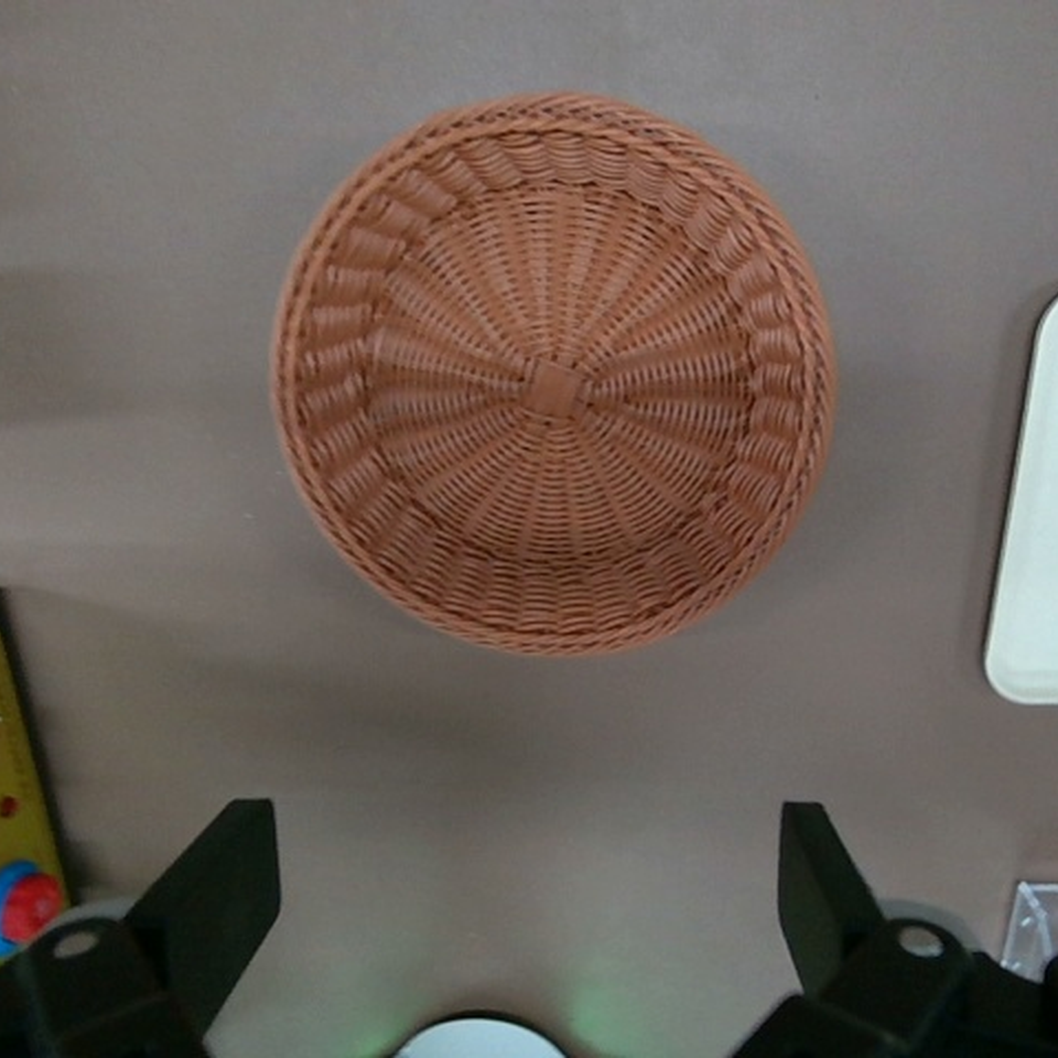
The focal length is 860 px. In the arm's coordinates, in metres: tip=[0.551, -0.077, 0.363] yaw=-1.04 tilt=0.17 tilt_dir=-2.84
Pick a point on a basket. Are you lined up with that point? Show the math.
Basket: at (556, 384)
Going straight down, the gripper lands at: (596, 435)
Offset right in the picture ≈ -0.022 m
Offset up in the picture ≈ 0.029 m
Picture right, in the arm's axes = (cos(yaw), sin(yaw)) = (cos(-1.04), sin(-1.04)) = (0.506, -0.862)
Picture up, in the arm's axes = (-sin(yaw), cos(yaw)) = (0.862, 0.506)
Move = offset right × picture right + offset up × picture up = -0.022 × (0.506, -0.862) + 0.029 × (0.862, 0.506) = (0.014, 0.034) m
Target = tip + move = (0.551, -0.077) + (0.014, 0.034) = (0.565, -0.043) m
Length of the move = √(0.014² + 0.034²) = 0.037 m
Lined up (within 0.02 m)? 0.037 ≥ 0.02, so no
